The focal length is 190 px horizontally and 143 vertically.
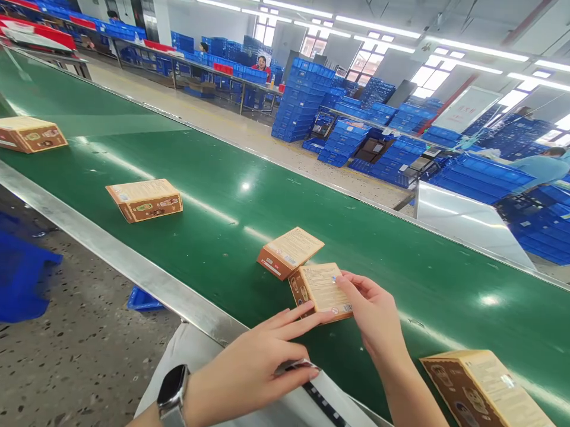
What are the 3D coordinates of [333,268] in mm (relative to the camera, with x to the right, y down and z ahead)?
(83, 124, 319)

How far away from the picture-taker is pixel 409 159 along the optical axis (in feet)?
9.03

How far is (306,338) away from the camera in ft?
0.86

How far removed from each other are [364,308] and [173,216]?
431 millimetres

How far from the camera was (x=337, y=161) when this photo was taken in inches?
109.62

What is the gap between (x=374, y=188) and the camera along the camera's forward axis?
256.3 centimetres

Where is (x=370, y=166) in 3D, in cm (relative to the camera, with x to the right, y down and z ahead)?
(139.4, -100.5, 303.4)

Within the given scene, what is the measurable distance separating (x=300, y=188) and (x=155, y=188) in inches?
16.96

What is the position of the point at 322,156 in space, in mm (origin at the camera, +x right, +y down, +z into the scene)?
(574, -1133, 2836)

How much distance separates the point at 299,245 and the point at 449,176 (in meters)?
2.71

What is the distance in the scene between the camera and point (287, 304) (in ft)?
1.07

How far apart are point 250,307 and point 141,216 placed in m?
0.31

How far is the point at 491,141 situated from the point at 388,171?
9.31 m

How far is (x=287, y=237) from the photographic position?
355 mm

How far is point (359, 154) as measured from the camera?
11.206 ft

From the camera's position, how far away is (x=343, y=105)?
298.5 centimetres

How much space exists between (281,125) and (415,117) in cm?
223.3

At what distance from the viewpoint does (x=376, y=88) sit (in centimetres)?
644.5
